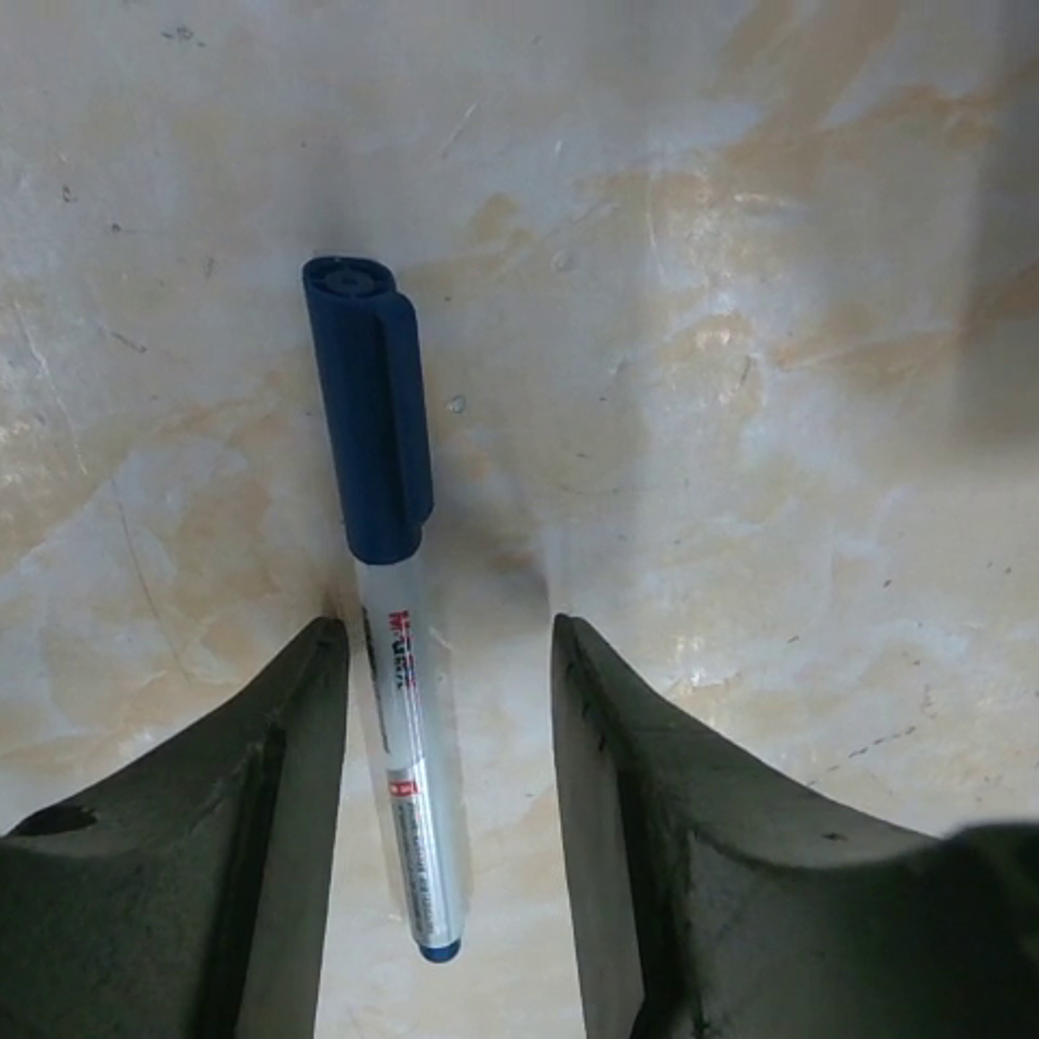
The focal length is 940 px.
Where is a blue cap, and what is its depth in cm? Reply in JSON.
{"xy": [366, 330], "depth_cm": 11.6}
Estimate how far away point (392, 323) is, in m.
0.117
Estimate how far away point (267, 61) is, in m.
0.107
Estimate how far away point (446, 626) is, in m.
0.154
